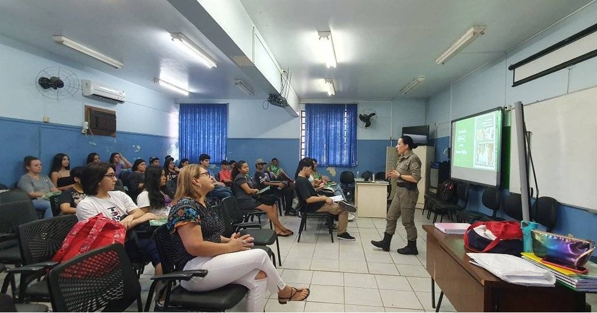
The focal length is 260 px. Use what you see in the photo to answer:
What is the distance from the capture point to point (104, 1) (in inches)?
114

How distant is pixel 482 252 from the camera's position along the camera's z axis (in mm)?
1643

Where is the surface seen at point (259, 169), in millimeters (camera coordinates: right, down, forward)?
(-978, 338, 6609)

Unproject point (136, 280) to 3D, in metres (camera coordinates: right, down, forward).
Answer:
(-0.92, 0.70, 1.49)

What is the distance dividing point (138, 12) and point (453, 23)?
3.88 m

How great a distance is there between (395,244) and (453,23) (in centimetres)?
314

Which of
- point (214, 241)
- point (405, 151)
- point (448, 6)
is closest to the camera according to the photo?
point (214, 241)

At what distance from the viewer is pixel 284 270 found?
10.1ft

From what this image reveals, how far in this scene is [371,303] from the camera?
2.42 m

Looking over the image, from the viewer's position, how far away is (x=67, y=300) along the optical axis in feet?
3.90

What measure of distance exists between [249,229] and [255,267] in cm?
129

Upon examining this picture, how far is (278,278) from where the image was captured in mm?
1951

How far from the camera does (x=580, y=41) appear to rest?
2.90m

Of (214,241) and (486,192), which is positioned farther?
(486,192)

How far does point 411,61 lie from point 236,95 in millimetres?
4818

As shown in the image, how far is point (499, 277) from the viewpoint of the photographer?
1.30 metres

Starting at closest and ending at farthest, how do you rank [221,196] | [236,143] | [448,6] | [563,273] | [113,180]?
[563,273]
[113,180]
[448,6]
[221,196]
[236,143]

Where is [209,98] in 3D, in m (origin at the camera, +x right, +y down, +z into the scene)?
(-2.75, -1.81, 8.12)

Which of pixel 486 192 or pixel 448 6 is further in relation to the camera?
pixel 486 192

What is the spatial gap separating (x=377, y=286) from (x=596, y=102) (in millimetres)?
2901

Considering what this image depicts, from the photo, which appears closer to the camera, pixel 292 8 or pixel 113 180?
pixel 113 180

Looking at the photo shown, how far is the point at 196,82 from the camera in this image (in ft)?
20.3

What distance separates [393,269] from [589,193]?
2.15 m
